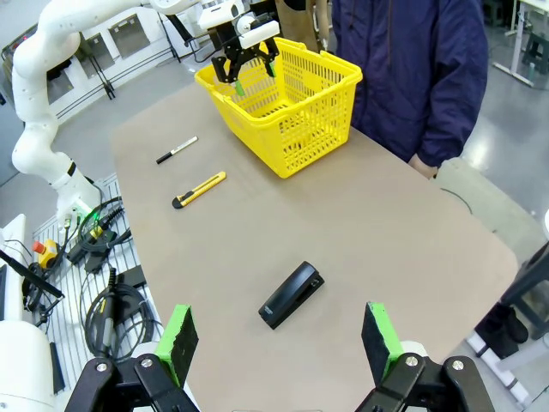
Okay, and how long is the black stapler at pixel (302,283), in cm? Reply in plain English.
The actual length of the black stapler at pixel (302,283) is close to 11 cm.
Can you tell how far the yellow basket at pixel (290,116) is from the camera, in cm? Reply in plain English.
Along the camera's viewing axis, the yellow basket at pixel (290,116) is 54 cm out.
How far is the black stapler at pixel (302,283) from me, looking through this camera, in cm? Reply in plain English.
Measured from the camera, the black stapler at pixel (302,283) is 47 cm away.
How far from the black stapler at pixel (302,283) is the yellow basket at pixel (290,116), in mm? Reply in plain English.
From the yellow basket at pixel (290,116) to the black stapler at pixel (302,283) it is 289 mm.
